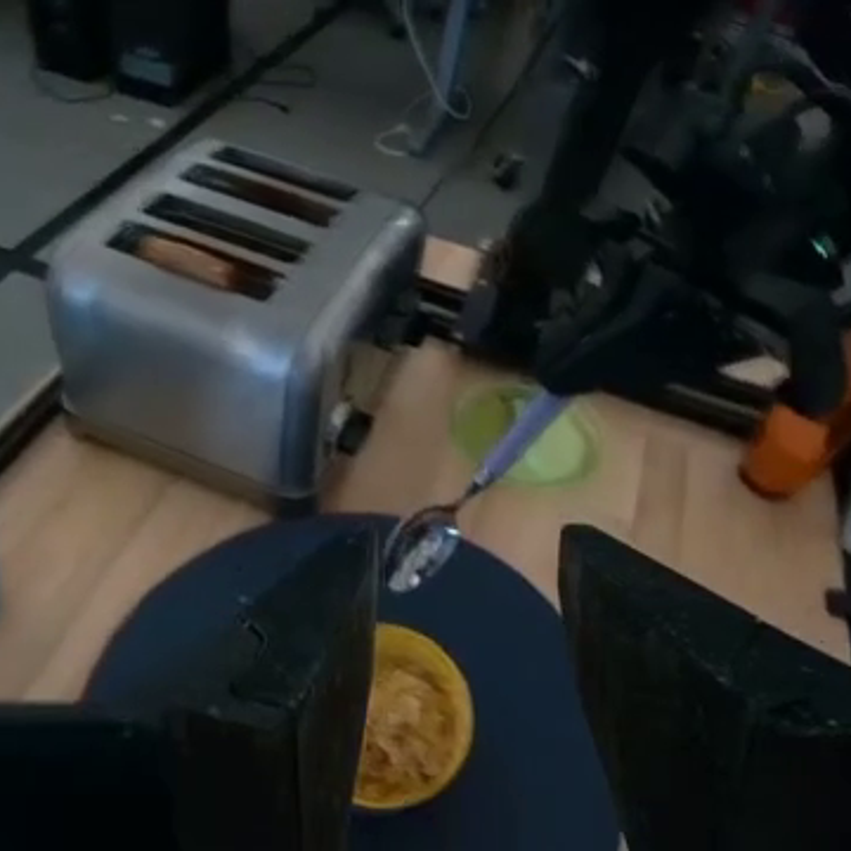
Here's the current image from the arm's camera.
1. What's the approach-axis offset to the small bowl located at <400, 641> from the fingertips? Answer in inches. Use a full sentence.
The axial distance from the jaws to the small bowl located at <400, 641> is 14.1 inches.
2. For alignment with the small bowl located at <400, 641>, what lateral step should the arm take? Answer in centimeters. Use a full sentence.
Lining my fingers up with the small bowl located at <400, 641> takes a sideways move of 1.8 centimeters left.
